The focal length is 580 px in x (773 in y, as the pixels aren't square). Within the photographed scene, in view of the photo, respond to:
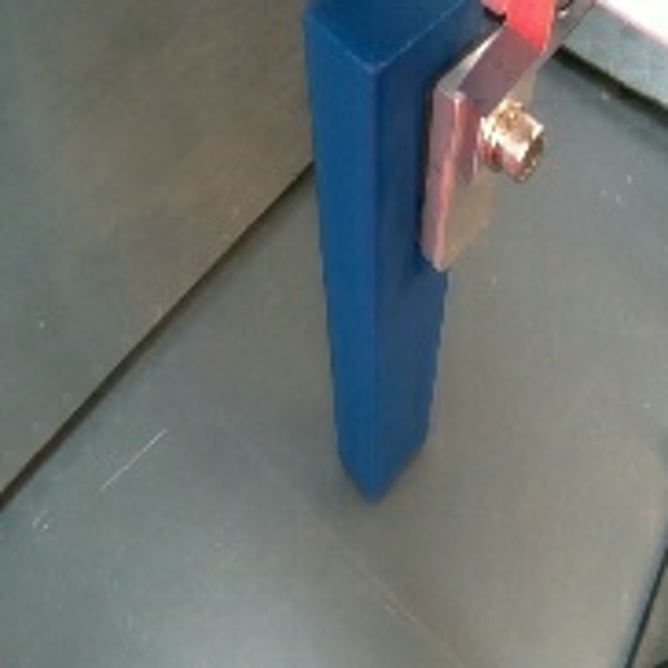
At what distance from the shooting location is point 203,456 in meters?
0.24

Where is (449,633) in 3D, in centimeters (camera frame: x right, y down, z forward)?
(4.2, 8.0, 20.6)

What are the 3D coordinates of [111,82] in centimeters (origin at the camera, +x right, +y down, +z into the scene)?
(-9.1, -7.8, 24.0)

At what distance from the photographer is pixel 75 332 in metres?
0.24

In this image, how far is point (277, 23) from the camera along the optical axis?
28.0 centimetres

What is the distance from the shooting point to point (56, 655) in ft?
0.69

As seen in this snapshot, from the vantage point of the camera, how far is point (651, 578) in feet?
0.69

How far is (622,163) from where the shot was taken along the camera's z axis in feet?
0.98

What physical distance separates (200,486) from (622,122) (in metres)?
0.27

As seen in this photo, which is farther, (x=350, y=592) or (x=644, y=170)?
(x=644, y=170)

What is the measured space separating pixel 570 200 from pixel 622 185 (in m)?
0.03

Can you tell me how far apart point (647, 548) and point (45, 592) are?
22.6 cm

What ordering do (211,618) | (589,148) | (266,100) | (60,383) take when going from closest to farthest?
(211,618)
(60,383)
(266,100)
(589,148)

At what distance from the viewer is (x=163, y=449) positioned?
0.24 metres

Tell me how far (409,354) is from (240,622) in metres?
0.10

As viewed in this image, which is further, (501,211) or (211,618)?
(501,211)

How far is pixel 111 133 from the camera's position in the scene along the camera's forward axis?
0.24m

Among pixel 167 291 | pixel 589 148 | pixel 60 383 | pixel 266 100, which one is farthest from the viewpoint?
pixel 589 148

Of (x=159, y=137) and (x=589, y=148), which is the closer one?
(x=159, y=137)

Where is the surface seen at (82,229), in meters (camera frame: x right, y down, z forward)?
(-0.101, -0.032, 0.237)

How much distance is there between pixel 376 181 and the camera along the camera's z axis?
12.6 cm

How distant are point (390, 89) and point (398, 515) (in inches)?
5.75

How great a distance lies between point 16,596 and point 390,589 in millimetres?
136
